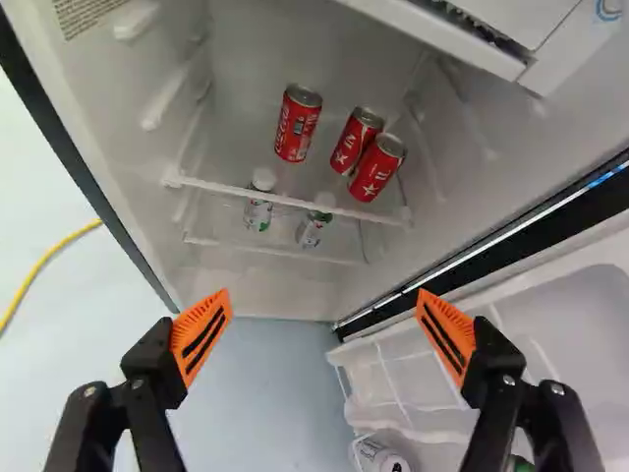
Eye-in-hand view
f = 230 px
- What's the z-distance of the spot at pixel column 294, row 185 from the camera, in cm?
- approximately 46.6 centimeters
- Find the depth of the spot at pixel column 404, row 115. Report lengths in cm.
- approximately 49.4 centimeters
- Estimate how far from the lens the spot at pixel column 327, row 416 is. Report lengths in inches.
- approximately 22.7 inches
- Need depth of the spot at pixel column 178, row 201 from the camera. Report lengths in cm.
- approximately 38.3 centimeters
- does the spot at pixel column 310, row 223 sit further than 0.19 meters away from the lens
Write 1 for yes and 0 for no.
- 1
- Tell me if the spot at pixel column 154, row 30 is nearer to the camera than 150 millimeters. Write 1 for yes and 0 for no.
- 0
